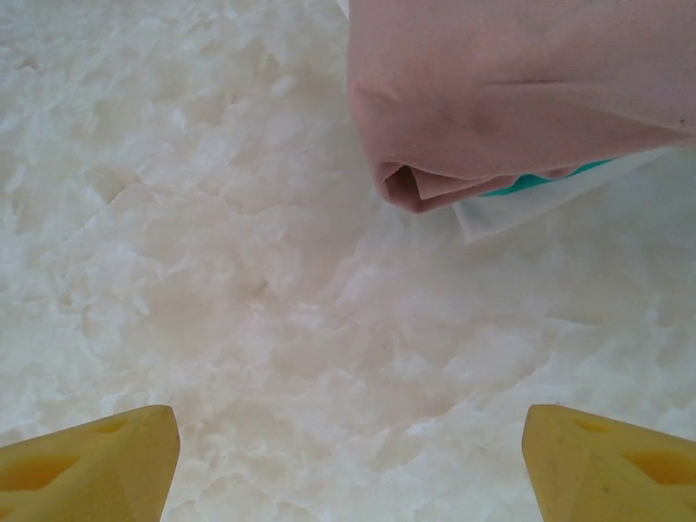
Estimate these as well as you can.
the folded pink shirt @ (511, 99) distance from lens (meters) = 0.14
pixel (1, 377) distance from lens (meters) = 0.30
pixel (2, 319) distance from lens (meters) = 0.31
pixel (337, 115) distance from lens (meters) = 0.25
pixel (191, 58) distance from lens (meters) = 0.30
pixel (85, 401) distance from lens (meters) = 0.27
